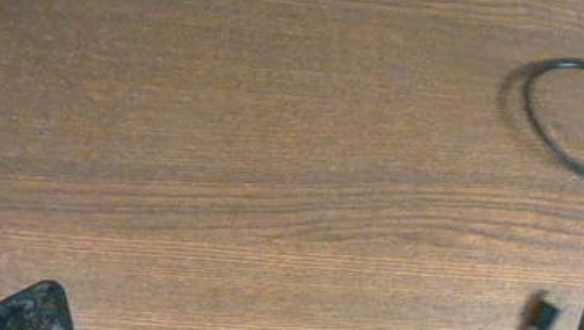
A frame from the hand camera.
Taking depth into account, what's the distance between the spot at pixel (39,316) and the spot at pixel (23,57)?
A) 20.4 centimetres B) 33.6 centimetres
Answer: B
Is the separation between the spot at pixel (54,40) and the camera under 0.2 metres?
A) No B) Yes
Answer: A
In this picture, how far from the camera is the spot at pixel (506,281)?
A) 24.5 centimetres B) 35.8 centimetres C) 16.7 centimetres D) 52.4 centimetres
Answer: B
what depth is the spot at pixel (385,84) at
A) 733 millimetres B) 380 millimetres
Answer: B
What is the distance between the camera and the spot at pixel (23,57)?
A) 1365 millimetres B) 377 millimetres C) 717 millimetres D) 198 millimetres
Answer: B
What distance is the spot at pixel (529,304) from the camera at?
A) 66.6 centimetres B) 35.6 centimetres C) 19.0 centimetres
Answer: B
